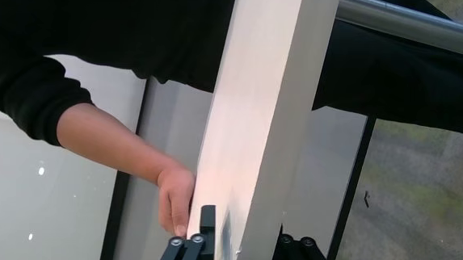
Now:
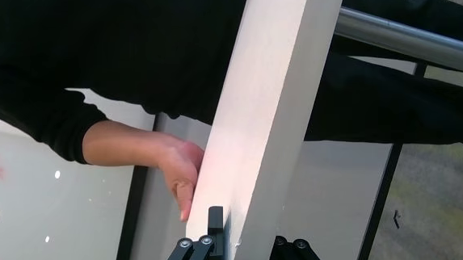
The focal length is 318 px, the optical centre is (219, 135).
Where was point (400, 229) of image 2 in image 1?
[369, 208]
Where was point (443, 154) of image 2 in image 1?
[406, 137]
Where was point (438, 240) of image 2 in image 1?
[401, 214]
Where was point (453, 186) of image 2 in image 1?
[414, 165]
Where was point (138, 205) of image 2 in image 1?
[124, 189]
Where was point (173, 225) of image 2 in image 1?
[158, 208]
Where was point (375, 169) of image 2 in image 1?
[347, 154]
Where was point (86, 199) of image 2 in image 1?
[74, 184]
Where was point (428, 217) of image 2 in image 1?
[393, 195]
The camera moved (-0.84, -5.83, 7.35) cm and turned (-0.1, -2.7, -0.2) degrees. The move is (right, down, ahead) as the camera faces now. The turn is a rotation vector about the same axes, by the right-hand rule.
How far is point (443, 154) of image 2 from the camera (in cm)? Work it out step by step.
Same point in image 1: (406, 137)
Lens distortion: small
Without the rotation = (406, 137) rotated by (0.1, 2.7, 0.2) degrees = (427, 137)
Parallax in y = 137 − 154 = -17 px
Pixels from centre = 137 − 135 = 2 px
Depth = (focal length × move down − pixels from centre × move ahead) ÷ parallax = (318 × (-5.83) − 2 × 7.35) ÷ (-17) = (-1853.94 − 14.7) ÷ (-17) = -1868.64 ÷ (-17) = 109.9 cm
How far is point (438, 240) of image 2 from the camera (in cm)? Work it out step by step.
Same point in image 1: (401, 214)
Lens distortion: small
Without the rotation = (401, 214) rotated by (0.1, 2.7, 0.2) degrees = (421, 216)
Parallax in y = 216 − 240 = -24 px
Pixels from centre = 216 − 135 = 81 px
Depth = (focal length × move down − pixels from centre × move ahead) ÷ parallax = (318 × (-5.83) − 81 × 7.35) ÷ (-24) = (-1853.94 − 595.35) ÷ (-24) = -2449.29 ÷ (-24) = 102.1 cm
